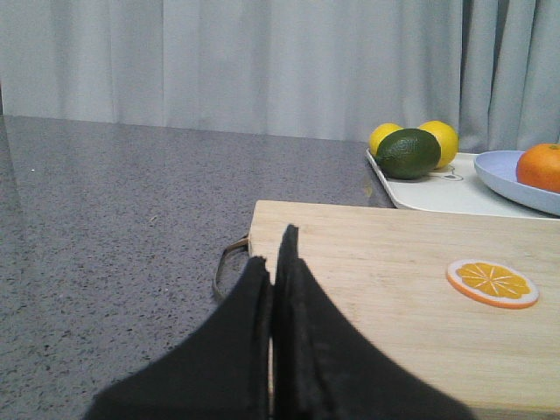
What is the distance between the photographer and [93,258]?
32.4 cm

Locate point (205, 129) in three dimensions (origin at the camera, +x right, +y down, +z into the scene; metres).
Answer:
(-0.137, -0.111, 0.778)

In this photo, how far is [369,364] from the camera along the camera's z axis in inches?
2.76

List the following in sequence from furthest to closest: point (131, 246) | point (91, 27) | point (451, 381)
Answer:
point (91, 27) → point (131, 246) → point (451, 381)

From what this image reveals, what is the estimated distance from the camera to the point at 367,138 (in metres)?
0.78

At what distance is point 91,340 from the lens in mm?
239

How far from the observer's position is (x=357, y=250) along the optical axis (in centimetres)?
33.2

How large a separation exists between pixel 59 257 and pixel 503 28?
73.5 centimetres

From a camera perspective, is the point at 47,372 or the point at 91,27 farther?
the point at 91,27

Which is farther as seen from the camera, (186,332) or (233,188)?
(233,188)

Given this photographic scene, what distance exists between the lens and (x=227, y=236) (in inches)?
14.72

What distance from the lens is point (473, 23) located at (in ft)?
2.31

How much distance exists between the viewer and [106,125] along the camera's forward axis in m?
0.77

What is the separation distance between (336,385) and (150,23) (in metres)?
0.75

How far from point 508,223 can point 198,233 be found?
28.7 cm

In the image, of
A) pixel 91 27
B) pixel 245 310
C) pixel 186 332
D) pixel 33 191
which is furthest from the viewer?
pixel 91 27

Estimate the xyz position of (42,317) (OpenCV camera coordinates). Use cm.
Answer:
(-14.1, 7.5, 25.6)

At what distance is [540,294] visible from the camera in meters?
0.29

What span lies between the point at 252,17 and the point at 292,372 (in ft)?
2.31

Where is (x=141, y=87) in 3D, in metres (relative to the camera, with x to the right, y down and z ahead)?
(-0.241, -0.178, 0.747)

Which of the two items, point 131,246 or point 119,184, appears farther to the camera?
point 119,184

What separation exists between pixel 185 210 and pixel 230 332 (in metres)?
0.35

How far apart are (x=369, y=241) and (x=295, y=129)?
456 mm
